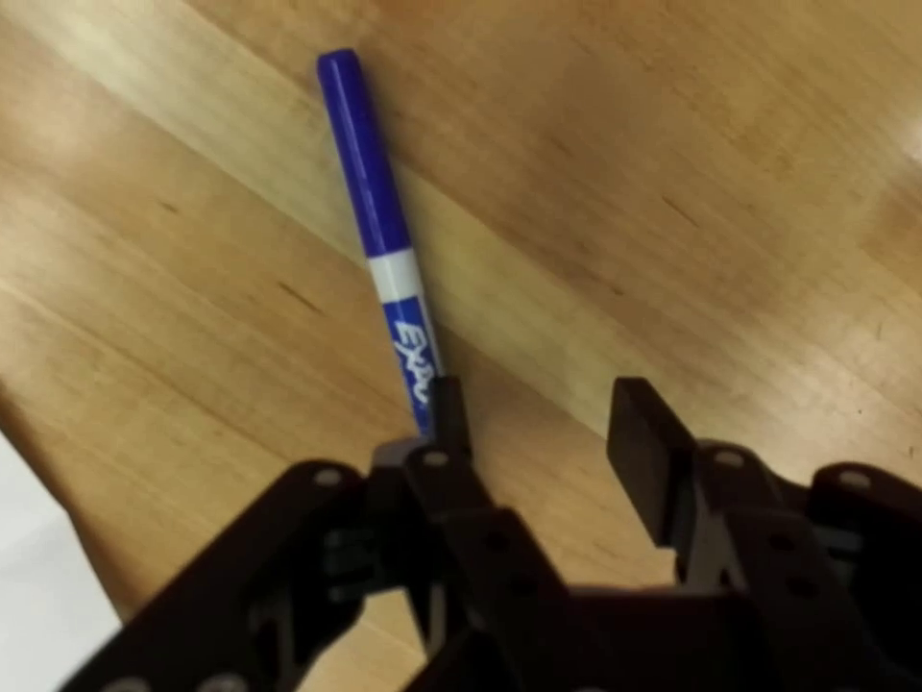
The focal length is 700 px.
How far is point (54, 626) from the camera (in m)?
0.175
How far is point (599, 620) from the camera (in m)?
0.086
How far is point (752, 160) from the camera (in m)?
0.179
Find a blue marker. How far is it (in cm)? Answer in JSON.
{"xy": [349, 104], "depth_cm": 15.9}
